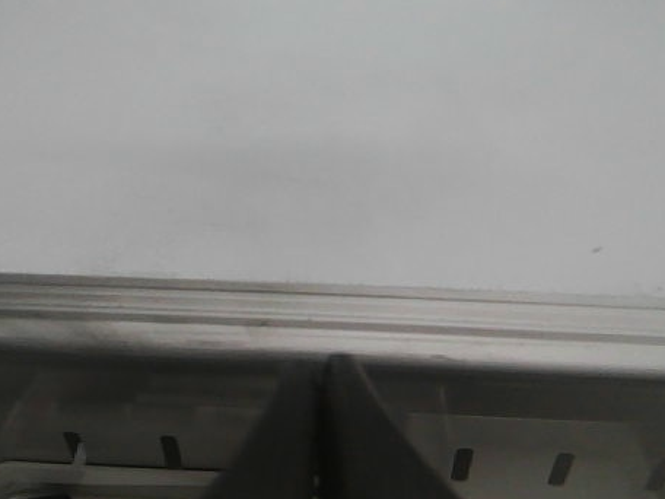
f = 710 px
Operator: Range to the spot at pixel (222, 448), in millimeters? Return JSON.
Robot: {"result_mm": 300}
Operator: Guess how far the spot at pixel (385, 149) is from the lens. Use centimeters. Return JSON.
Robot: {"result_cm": 19.9}
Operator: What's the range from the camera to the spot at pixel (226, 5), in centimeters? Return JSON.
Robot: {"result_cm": 19.9}
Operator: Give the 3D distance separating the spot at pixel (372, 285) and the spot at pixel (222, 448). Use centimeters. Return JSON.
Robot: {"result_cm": 13.6}
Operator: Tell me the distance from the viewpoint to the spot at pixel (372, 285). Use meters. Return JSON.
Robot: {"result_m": 0.199}
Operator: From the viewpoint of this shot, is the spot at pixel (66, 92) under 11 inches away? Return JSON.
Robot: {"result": true}
